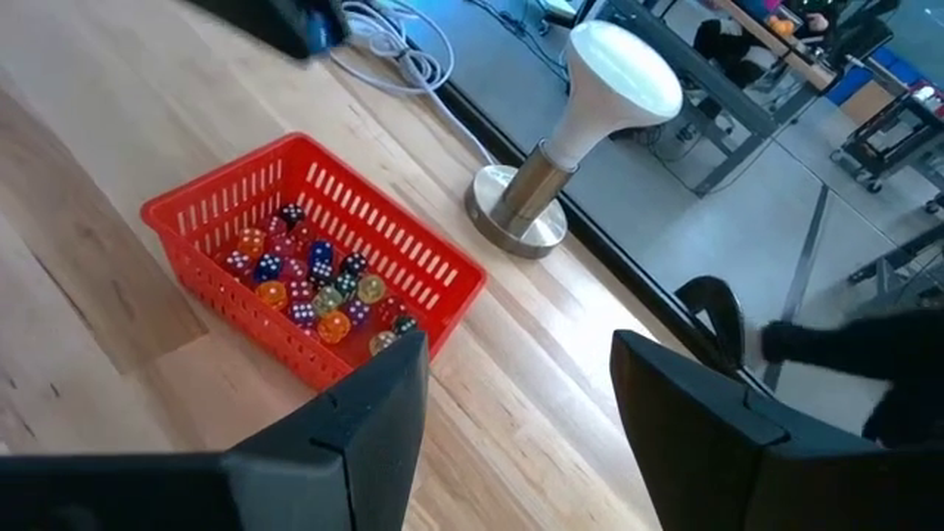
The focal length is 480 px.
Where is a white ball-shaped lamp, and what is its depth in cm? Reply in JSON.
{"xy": [624, 81], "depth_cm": 32.2}
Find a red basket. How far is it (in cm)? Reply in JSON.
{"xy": [289, 171], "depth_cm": 30.5}
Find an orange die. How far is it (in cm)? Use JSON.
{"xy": [273, 286], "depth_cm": 27.3}
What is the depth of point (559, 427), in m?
0.33
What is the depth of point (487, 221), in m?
0.41
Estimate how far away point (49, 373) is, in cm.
21.2
